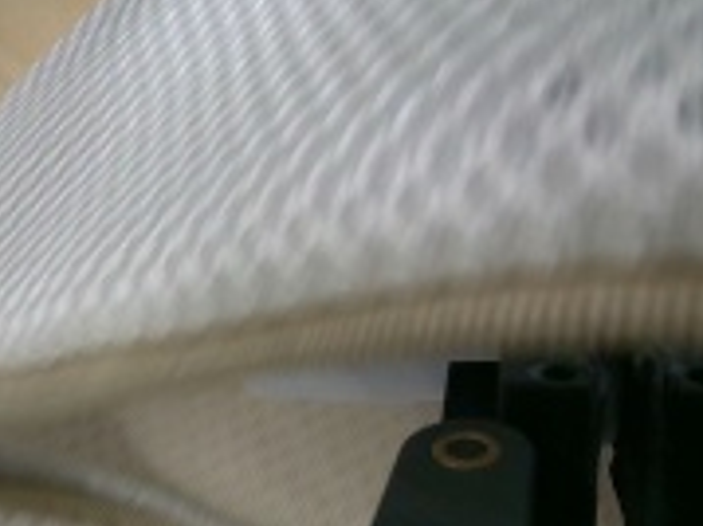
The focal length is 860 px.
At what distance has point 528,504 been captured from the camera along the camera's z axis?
0.206 ft

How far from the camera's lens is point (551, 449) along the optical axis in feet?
0.252

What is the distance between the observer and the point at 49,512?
0.409ft

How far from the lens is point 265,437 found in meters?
0.143

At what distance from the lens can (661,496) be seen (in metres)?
0.073

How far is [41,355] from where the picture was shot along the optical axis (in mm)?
84

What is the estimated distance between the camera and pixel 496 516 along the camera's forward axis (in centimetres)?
6.2

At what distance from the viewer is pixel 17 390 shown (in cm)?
8.5
